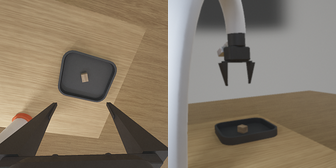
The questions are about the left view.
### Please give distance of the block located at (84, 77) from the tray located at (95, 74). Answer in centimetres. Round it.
5 centimetres

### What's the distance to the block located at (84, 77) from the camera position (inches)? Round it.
11 inches

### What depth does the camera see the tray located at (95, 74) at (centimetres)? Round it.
29 centimetres

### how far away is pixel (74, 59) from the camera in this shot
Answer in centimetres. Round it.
27 centimetres

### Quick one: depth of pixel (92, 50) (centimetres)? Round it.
26 centimetres

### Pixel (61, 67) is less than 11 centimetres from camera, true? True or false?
false

